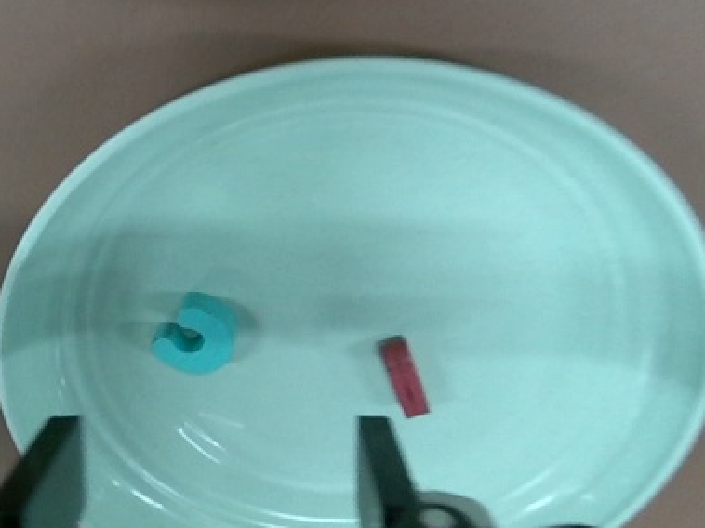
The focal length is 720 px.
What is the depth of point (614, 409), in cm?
21.5
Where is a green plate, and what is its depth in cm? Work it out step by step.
Location: (558, 188)
Edges: (9, 427), (697, 223)
Apparent size = √((697 − 9)² + (427 − 223)²) = 718 px
Physical size ≈ 19.1 cm
Depth = focal length × physical size ÷ apparent size = 720 × 19.1 ÷ 718 = 19.2 cm
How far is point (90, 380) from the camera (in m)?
0.22
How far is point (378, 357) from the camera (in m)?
0.22
